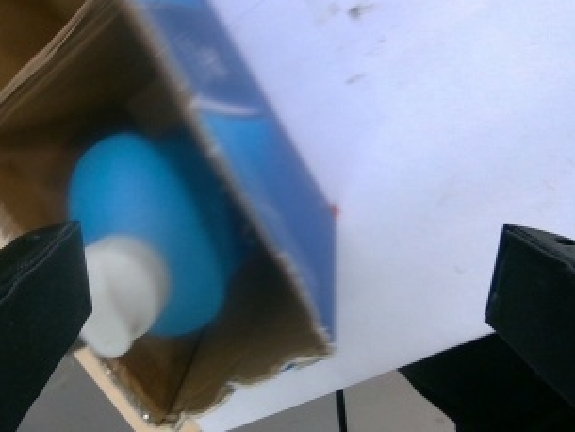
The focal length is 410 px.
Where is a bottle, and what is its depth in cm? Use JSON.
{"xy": [151, 208], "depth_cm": 14.7}
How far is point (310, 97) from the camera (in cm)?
28.4
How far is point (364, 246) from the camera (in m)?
0.310
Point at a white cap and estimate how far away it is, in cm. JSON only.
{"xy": [127, 266], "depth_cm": 12.5}
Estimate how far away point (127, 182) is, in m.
0.150
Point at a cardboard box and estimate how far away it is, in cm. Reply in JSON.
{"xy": [2, 66], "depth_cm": 21.3}
